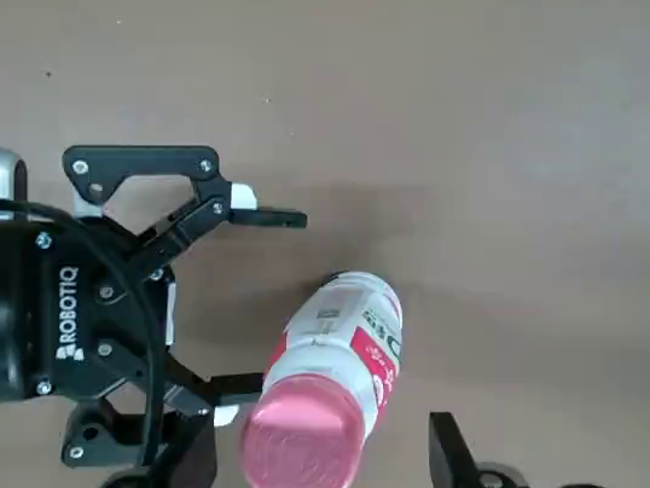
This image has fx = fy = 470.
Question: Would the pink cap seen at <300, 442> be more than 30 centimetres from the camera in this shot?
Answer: no

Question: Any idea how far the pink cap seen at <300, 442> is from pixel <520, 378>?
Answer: 23.8 centimetres

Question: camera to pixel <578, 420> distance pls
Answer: 32.2 centimetres

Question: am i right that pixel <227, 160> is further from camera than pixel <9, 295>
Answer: yes

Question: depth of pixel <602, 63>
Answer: 30.3 centimetres

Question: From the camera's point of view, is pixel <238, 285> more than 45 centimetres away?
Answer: no

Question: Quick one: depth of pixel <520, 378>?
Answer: 32.6 centimetres

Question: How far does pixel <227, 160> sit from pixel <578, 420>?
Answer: 31.8 centimetres

